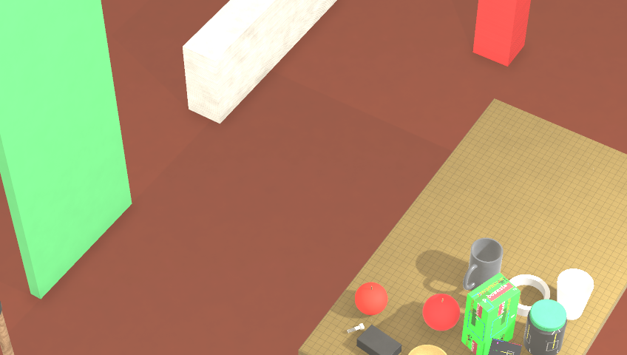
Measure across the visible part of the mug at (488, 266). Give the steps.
True size: about 6.6 cm
Endpoints: (469, 262), (500, 269)
Size in pixels = sqrt((500 - 469)^2 + (269 - 262)^2) = 32 px
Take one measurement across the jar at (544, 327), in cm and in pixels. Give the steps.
True size: about 7.9 cm
Endpoints: (526, 324), (564, 331)
Size in pixels = sqrt((564 - 526)^2 + (331 - 324)^2) = 39 px
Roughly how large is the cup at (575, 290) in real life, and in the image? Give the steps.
True size: about 10.8 cm
Endpoints: (575, 268), (575, 319)
Size in pixels = 319 - 268 = 51 px
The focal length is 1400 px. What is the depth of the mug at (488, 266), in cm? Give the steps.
Depth = focal length * true size / size in pixels = 1400 * 6.6 / 32 = 288.8 cm
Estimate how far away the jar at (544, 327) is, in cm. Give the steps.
Depth = focal length * true size / size in pixels = 1400 * 7.9 / 39 = 283.6 cm
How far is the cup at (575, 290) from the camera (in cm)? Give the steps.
Depth = focal length * true size / size in pixels = 1400 * 10.8 / 51 = 296.5 cm
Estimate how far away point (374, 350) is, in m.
2.930
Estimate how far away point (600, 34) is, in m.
4.967
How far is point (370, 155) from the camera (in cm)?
457.9
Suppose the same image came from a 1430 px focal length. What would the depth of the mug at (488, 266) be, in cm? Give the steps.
Depth = focal length * true size / size in pixels = 1430 * 6.6 / 32 = 294.9 cm
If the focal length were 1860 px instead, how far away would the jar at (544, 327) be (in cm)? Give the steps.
Depth = focal length * true size / size in pixels = 1860 * 7.9 / 39 = 376.8 cm
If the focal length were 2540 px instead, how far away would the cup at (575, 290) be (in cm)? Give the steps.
Depth = focal length * true size / size in pixels = 2540 * 10.8 / 51 = 537.9 cm
